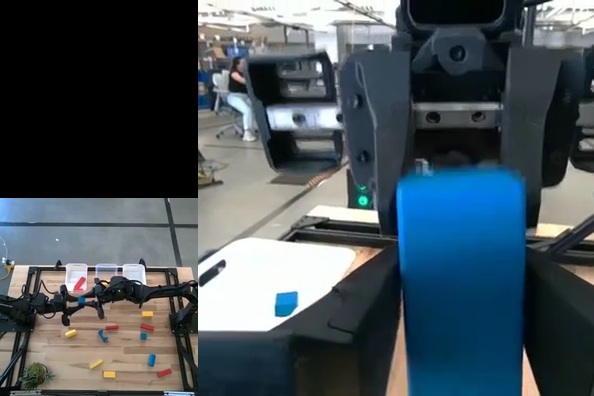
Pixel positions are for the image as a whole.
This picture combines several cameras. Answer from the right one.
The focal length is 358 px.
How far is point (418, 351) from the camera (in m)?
0.089
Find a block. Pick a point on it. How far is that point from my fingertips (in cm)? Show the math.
Where the fingertips would meet: at (460, 263), depth ≈ 11.0 cm
Block: at (460, 275), depth ≈ 8.6 cm
Ahead = object depth - fingertip depth = 8.6 - 11.0 = -2.4 cm
Right of the fingertips ≈ -0.2 cm
Down from the fingertips ≈ -0.1 cm
Distance = sqrt(ahead^2 + right^2 + down^2) = sqrt((-2.4)^2 + (-0.2)^2 + (-0.1)^2) = 2.4 cm
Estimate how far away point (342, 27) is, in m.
3.986
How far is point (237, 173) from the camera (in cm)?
404.2
